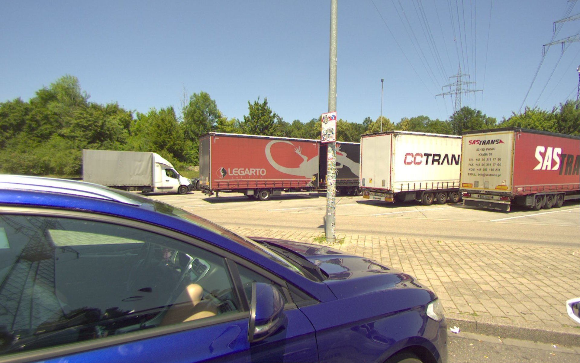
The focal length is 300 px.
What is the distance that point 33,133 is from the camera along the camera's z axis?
3830 cm

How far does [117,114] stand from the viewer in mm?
43631

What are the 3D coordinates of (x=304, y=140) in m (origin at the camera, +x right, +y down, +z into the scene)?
(0.84, -2.83, 20.49)

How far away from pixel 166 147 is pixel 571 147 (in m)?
38.5

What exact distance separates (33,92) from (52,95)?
1175 cm

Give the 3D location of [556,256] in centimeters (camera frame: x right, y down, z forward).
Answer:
(494, 130, 555)

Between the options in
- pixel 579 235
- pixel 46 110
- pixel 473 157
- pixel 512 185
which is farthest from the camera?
pixel 46 110

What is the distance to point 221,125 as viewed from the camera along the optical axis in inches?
1648

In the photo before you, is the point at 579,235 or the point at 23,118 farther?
the point at 23,118

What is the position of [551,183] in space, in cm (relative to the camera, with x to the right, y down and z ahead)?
(1453, 0, 1667)

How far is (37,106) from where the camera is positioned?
42.1 m

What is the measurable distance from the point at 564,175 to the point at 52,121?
2267 inches

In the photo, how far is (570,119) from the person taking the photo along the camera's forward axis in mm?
35818

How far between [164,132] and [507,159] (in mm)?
34843

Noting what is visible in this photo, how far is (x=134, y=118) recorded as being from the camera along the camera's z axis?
46838 mm

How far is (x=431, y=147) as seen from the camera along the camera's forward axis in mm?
17378

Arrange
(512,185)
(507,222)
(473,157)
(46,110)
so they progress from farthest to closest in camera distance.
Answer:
(46,110) > (473,157) > (512,185) > (507,222)

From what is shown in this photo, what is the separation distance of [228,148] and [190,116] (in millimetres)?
27657

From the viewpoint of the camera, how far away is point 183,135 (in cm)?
4490

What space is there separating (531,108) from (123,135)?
53.2 metres

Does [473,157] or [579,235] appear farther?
[473,157]

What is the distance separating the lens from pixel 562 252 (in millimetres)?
5788

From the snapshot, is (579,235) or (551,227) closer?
(579,235)
